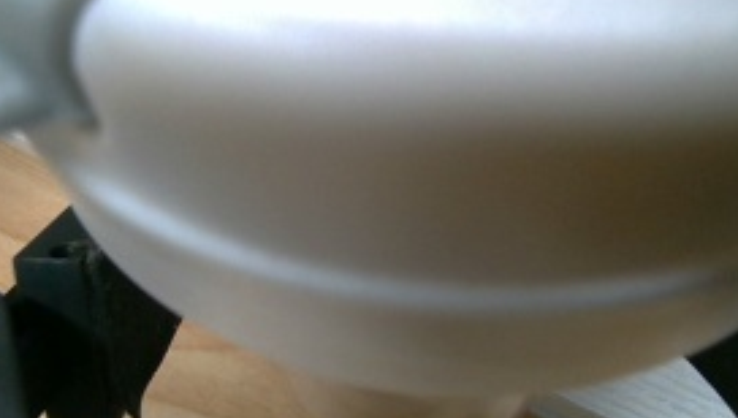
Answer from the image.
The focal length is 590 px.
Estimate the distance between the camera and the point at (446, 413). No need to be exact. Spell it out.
six inches
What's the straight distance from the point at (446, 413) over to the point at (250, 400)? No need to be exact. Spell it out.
two inches
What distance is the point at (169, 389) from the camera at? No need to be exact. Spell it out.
six inches
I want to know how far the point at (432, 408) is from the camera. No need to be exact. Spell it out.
six inches
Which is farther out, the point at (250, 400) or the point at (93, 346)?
the point at (250, 400)
